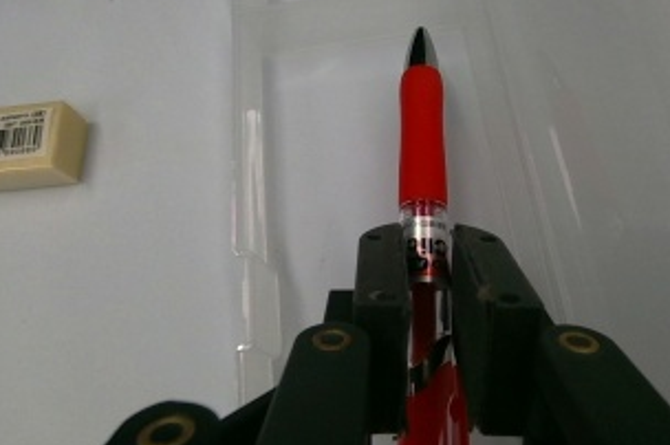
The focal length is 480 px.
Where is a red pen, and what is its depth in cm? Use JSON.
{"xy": [435, 441], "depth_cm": 8.3}
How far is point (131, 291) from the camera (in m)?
0.131
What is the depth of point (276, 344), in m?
0.123
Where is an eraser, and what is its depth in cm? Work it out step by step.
Location: (16, 146)
Edges: (12, 105), (20, 189)
Apparent size = √((20 - 12)² + (189 - 105)²) = 84 px
Physical size ≈ 2.4 cm
Distance = focal length × physical size / apparent size = 480 × 2.4 / 84 = 13.7 cm
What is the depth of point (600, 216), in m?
0.128
